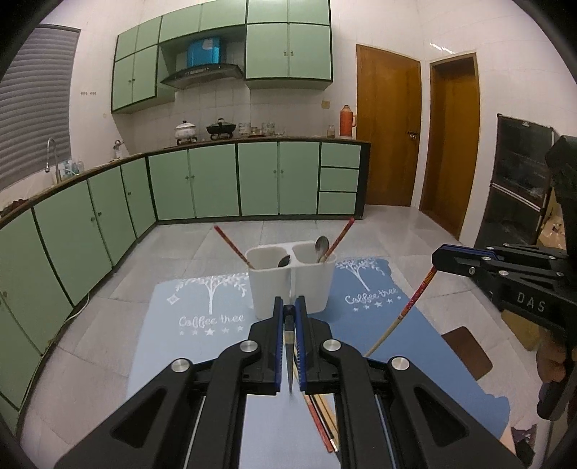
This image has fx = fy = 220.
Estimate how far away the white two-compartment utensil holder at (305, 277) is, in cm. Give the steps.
Physical span ≈ 14.0 cm
Opposite edges: (250, 283), (332, 274)
Span in pixels = √((332 − 250)² + (283 − 274)²) = 82 px
Distance = focal length × physical span / span in pixels = 220 × 14.0 / 82 = 37.6 cm
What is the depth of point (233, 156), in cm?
179.7
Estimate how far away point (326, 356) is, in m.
0.071
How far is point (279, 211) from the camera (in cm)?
207.4
